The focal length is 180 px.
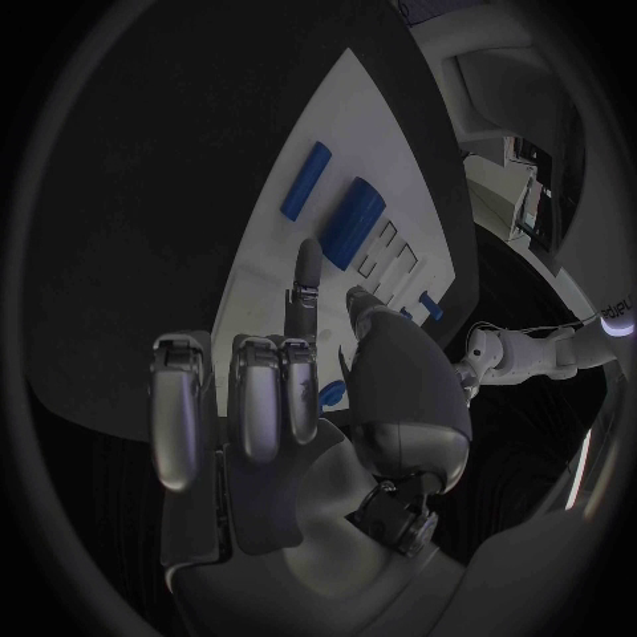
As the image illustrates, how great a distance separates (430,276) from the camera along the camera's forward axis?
0.259m

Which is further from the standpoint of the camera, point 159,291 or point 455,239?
point 455,239

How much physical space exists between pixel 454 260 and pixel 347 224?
0.295m

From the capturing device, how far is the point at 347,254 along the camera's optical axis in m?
0.141

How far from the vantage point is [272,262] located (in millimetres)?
153

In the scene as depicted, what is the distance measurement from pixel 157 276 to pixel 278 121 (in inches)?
5.45

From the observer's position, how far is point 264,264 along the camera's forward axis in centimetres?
15.2

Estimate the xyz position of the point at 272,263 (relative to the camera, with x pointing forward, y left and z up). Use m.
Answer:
(0.154, 0.037, 0.039)

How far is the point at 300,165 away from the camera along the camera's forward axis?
0.117 m

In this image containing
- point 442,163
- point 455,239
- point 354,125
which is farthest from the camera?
point 455,239

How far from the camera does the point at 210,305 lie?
15.0 centimetres

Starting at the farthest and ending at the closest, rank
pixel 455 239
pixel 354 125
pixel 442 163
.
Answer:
pixel 455 239 → pixel 442 163 → pixel 354 125

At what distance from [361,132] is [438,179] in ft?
0.434

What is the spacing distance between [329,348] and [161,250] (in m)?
0.222

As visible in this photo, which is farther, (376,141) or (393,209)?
(393,209)

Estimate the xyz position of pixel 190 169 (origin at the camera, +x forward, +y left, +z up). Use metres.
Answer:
(0.089, 0.086, 0.083)

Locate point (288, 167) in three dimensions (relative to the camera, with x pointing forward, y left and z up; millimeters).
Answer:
(115, 19, 90)

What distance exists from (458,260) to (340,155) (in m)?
0.323

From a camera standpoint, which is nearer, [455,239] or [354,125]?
[354,125]

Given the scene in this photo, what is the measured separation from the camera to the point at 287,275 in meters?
0.166

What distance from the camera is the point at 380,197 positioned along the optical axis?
12.3cm

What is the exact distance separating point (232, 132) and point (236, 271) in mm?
89

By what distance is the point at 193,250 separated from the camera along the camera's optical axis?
12.0 cm
